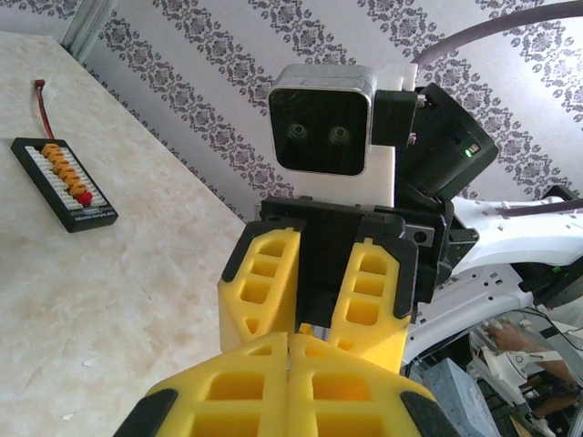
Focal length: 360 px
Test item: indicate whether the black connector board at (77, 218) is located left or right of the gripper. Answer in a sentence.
With respect to the fingers, the black connector board is located on the left.
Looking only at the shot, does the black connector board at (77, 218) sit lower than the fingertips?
No.
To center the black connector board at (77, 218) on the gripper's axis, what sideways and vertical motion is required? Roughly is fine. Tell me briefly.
Go 26 centimetres left and 12 centimetres down.
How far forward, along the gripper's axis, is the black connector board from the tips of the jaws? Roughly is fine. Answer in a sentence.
The axial distance from the jaws to the black connector board is 32 centimetres.
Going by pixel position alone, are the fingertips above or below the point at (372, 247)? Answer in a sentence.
The fingertips appear below the point at (372, 247) in the picture.
